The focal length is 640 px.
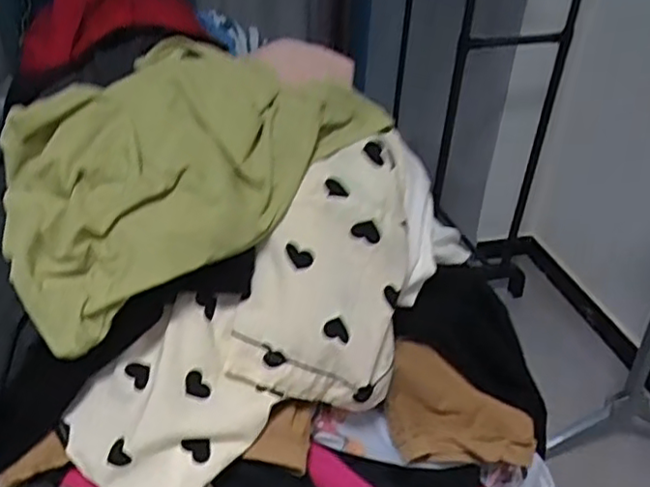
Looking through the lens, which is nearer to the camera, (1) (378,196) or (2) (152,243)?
(2) (152,243)

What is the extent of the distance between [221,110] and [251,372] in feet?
0.745

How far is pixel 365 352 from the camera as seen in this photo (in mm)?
560

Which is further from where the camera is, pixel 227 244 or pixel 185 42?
pixel 185 42

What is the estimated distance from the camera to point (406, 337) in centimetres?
65.1

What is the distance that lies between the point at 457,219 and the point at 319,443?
1.965m

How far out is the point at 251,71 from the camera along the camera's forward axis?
0.574 m

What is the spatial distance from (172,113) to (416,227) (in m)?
0.244

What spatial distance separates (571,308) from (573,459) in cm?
51.7

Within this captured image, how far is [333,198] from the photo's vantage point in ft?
1.813

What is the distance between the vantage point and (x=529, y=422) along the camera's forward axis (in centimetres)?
69.1

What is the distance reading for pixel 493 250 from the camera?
1.974m

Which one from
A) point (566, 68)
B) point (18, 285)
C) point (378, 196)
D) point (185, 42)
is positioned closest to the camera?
point (18, 285)

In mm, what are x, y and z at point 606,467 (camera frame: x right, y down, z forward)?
(611, 486, 1425)

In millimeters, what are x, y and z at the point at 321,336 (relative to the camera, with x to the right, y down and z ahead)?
(-3, 78, 535)

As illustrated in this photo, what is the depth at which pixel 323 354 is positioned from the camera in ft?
1.768

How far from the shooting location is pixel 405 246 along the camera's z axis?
1.927 ft

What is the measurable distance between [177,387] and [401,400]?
0.746ft

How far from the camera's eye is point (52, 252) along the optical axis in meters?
0.507

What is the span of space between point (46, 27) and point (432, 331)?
1.350 metres

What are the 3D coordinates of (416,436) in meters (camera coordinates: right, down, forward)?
(0.089, 0.190, 0.633)

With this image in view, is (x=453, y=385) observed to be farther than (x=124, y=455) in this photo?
Yes

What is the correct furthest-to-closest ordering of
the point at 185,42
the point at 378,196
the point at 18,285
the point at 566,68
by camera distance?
the point at 566,68 → the point at 185,42 → the point at 378,196 → the point at 18,285
